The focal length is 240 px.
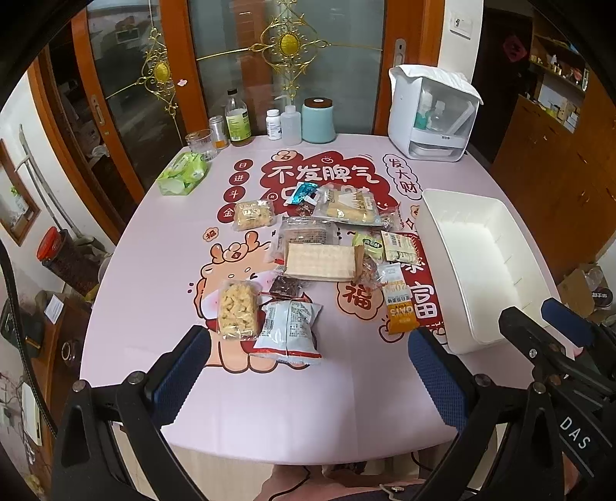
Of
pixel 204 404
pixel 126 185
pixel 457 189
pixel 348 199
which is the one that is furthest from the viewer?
pixel 126 185

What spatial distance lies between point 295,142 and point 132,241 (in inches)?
21.74

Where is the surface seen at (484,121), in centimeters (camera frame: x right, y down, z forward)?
(228.3, -179.8, 198.1)

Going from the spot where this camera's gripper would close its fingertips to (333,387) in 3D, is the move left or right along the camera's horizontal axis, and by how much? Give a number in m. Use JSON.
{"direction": "right", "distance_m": 0.039}

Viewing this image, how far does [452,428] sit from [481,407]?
13.09 inches

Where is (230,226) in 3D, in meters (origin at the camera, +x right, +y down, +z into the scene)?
(-0.161, -0.075, 0.481)

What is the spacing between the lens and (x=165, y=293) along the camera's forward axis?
38.9 cm

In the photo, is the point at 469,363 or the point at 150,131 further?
the point at 150,131

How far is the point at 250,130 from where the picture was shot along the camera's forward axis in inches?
26.58

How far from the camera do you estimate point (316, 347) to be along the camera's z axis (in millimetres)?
334

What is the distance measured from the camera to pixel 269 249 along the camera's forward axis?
17.45 inches

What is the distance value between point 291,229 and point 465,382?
0.382 m

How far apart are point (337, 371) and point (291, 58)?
0.816 m

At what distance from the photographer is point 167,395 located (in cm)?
6.5

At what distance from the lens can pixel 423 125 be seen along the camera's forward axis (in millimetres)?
555

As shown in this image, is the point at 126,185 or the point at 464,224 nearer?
the point at 464,224

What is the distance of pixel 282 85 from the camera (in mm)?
615

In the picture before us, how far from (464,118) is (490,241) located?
0.393 meters

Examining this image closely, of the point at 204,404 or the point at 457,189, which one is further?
the point at 457,189

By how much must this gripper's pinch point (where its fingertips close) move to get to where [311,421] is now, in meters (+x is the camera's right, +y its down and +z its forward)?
(0.007, 0.184, 0.143)

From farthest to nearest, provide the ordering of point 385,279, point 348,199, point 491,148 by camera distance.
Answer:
point 491,148 → point 348,199 → point 385,279

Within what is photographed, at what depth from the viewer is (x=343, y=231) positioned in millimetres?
467

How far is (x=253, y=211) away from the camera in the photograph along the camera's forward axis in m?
0.464

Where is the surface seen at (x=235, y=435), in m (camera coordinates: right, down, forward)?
(-0.099, 0.245, 0.258)

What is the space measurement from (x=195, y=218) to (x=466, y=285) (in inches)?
23.58

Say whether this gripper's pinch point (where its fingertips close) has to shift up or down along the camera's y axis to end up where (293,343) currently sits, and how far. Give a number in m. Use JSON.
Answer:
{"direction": "down", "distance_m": 0.071}

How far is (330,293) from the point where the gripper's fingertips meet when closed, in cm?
26.2
